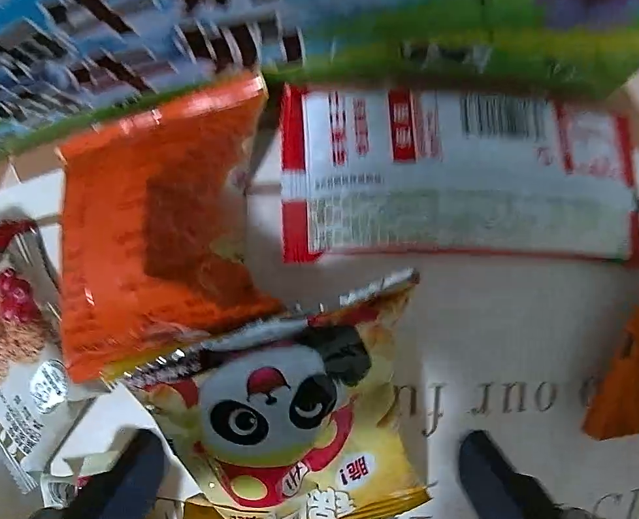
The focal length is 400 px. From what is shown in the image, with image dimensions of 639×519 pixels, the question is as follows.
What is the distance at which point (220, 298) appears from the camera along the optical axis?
115 mm

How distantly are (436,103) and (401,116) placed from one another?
0.54 inches

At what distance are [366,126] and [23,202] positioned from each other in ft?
0.521

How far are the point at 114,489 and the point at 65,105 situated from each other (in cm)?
13.1

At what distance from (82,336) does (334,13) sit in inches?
4.87

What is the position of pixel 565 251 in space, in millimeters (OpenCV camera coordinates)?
(89, -6, 127)

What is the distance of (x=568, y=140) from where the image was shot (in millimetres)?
126

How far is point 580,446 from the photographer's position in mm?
124

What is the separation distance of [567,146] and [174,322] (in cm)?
14.9

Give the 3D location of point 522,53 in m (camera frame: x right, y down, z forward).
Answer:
(0.063, -0.067, 0.104)

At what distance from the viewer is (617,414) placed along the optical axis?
106 mm

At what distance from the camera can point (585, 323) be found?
0.414 feet

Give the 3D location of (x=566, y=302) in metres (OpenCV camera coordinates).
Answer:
(0.091, 0.013, 0.128)

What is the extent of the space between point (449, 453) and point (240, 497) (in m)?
0.078

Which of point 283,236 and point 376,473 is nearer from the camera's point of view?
point 376,473

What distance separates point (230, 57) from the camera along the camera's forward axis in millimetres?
113

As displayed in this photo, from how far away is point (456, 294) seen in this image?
0.435ft

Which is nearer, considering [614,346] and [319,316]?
[319,316]

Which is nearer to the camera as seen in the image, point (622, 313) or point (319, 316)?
point (319, 316)

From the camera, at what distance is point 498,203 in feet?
0.424

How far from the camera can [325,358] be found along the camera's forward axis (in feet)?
0.330
